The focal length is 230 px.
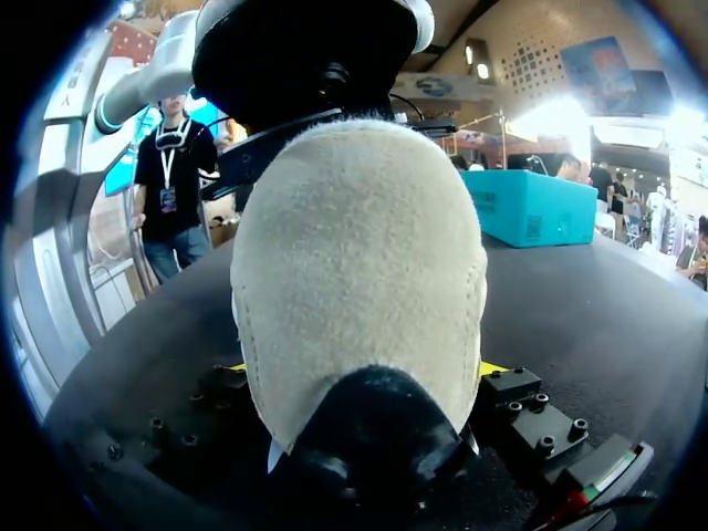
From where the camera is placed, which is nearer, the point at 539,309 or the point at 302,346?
the point at 302,346

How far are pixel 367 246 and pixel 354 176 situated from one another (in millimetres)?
16

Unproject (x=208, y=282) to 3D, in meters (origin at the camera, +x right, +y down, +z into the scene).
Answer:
(-0.247, 0.016, 0.295)

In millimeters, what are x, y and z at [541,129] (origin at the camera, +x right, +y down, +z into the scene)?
(4143, -3433, 3661)

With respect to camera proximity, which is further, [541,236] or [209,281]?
[541,236]

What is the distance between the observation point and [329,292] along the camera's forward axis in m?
0.05

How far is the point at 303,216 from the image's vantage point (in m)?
0.05

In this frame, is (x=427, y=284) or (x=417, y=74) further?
(x=417, y=74)

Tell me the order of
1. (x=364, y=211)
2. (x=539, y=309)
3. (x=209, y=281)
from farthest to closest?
1. (x=209, y=281)
2. (x=539, y=309)
3. (x=364, y=211)

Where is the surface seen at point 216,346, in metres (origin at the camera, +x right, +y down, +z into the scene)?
(-0.131, 0.063, 0.159)

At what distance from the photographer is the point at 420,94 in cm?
484.7

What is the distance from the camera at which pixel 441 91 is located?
15.350 ft

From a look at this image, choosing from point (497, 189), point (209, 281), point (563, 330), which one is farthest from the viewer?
point (497, 189)

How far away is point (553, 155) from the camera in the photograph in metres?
3.60

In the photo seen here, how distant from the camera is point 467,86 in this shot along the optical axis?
4.38m

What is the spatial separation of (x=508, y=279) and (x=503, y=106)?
6.61 m

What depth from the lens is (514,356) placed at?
135 millimetres

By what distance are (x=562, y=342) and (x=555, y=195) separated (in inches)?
13.57

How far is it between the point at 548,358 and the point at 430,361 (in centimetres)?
14.2

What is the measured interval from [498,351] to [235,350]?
7.98 inches

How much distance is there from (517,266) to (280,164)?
33.4 centimetres

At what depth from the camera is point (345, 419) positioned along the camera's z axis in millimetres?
42

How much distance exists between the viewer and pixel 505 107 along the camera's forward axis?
13.447ft
